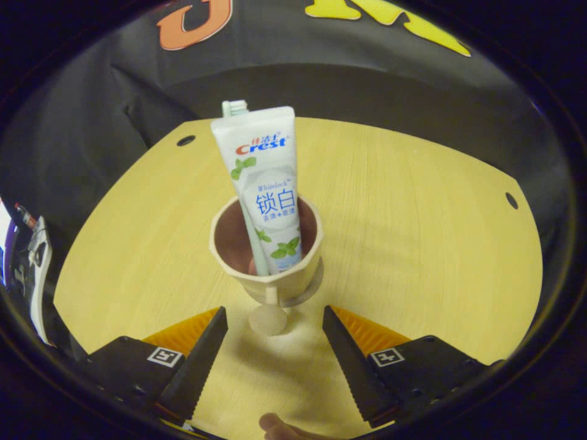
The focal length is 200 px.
<question>Nearer to camera: the spot at 180,124, or the wooden desk at 424,244?</question>
<answer>The wooden desk at 424,244.</answer>
<question>Nearer to camera: the spot at 153,148, or the spot at 169,228?</question>
<answer>The spot at 169,228.</answer>
<question>Nearer to camera: the spot at 241,359, or the spot at 347,175?</question>
<answer>The spot at 241,359.</answer>
<question>Nearer to camera: the spot at 351,225, or the spot at 313,139?</question>
<answer>The spot at 351,225.</answer>
<question>Using depth, how far is the spot at 180,124 from the spot at 169,228?</question>
<answer>Roughly 46 cm.</answer>
